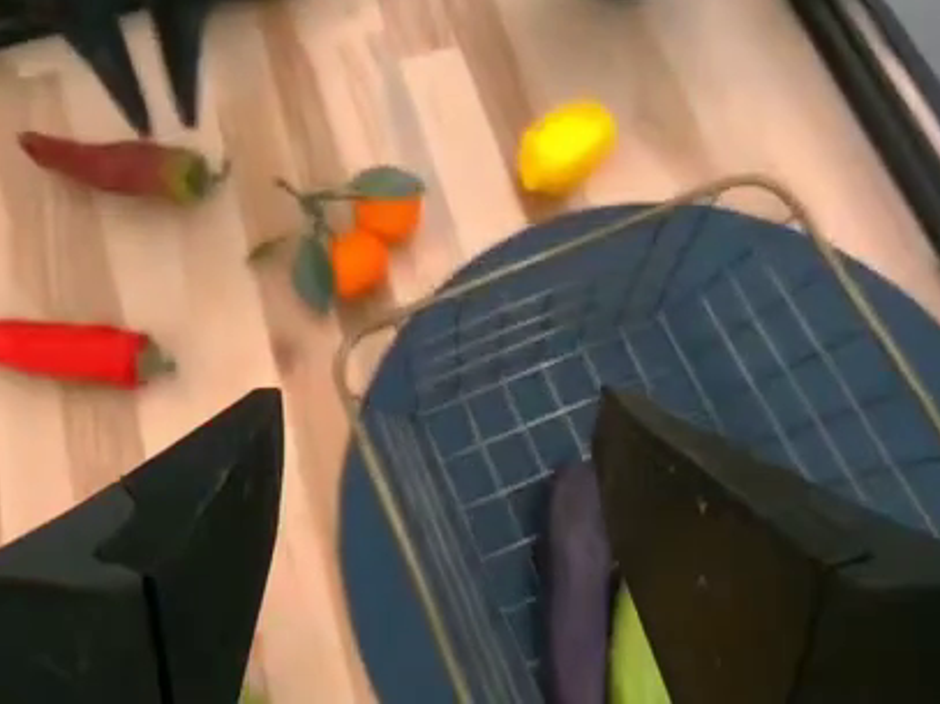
In the end effector frame, the vertical misalignment between the approach axis and the eggplant at pixel (x=573, y=555) is 20 centimetres down.
The scene depth at the eggplant at pixel (x=573, y=555) is 37 centimetres.
The eggplant at pixel (x=573, y=555) is positioned to the gripper's right.
